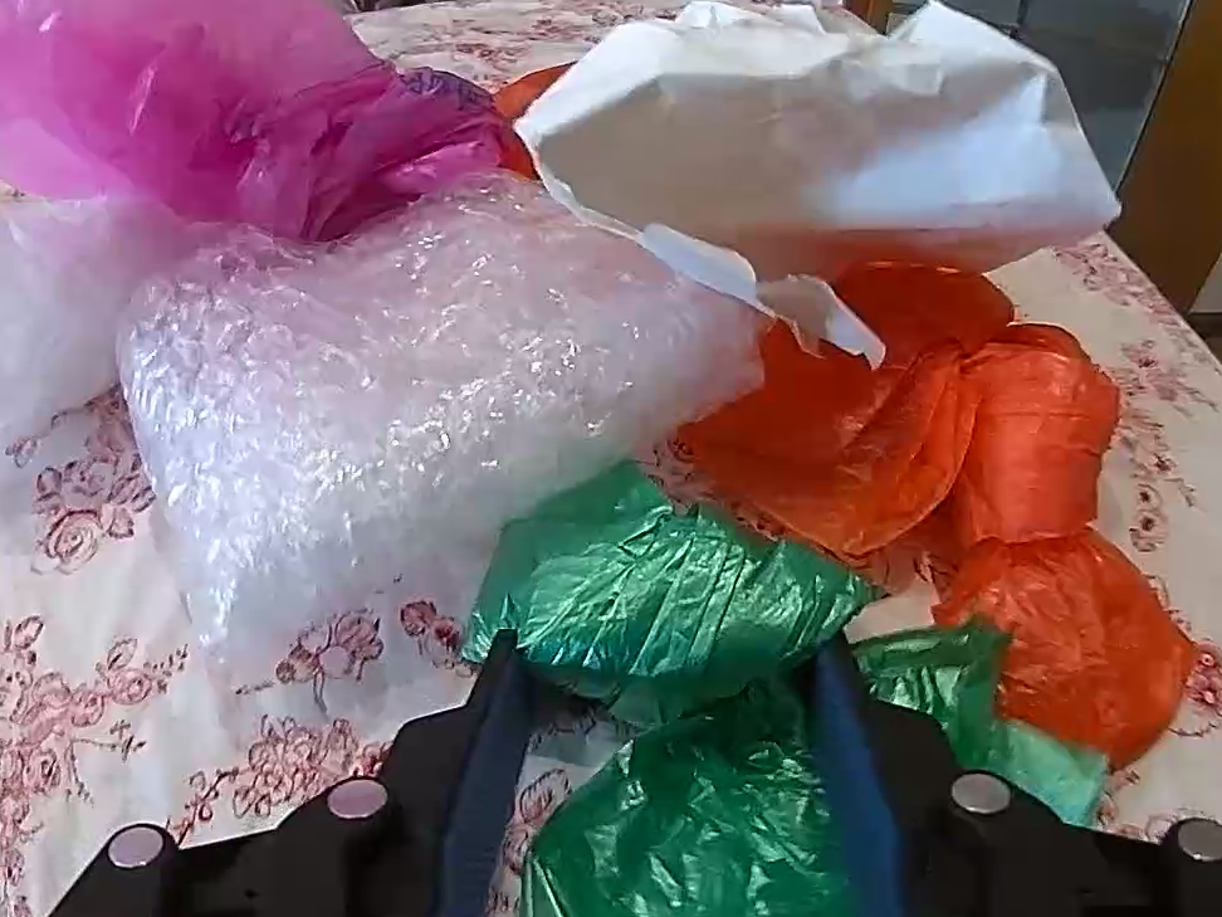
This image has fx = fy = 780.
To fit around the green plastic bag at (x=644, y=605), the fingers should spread 35 millimeters.
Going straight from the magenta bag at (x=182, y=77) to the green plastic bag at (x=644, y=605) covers 142 millimeters.
